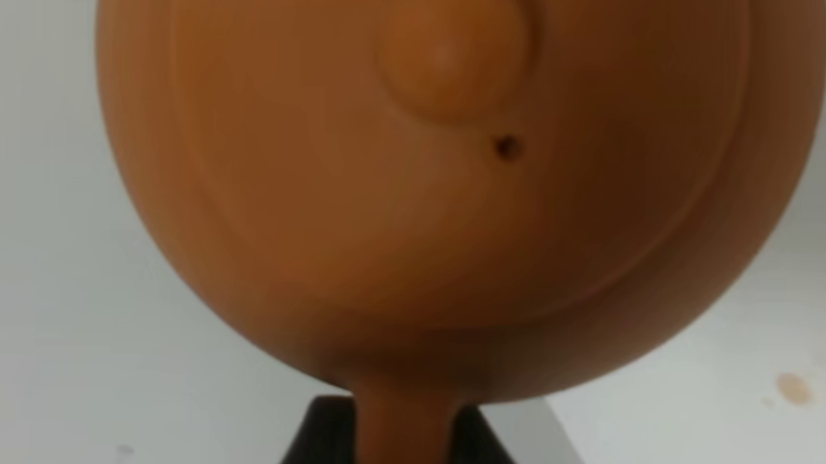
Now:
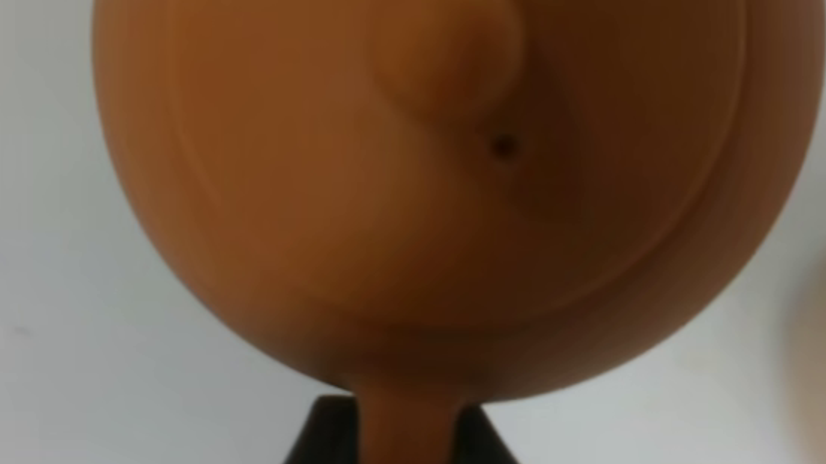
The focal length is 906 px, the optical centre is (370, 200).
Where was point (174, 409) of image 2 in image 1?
out of view
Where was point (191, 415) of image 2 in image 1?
out of view
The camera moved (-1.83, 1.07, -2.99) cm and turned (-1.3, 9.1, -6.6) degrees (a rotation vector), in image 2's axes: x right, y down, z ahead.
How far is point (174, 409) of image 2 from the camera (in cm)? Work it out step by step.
Match in image 1: out of view, so can't triangulate
Depth by eye ≈ 30.0 cm
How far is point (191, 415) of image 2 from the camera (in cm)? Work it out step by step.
Match in image 1: out of view, so can't triangulate
Depth by eye ≈ 29.9 cm
